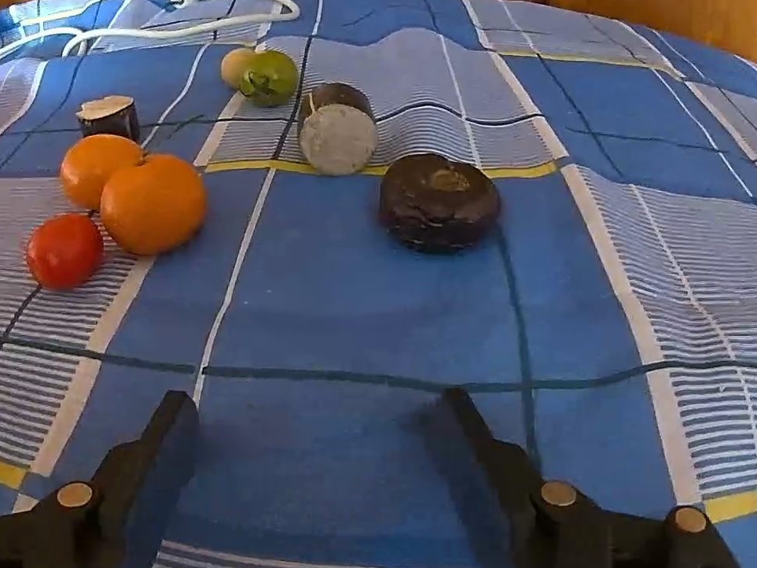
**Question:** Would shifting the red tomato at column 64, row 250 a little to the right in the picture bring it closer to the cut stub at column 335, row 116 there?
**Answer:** yes

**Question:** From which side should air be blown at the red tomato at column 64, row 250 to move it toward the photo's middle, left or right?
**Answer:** left

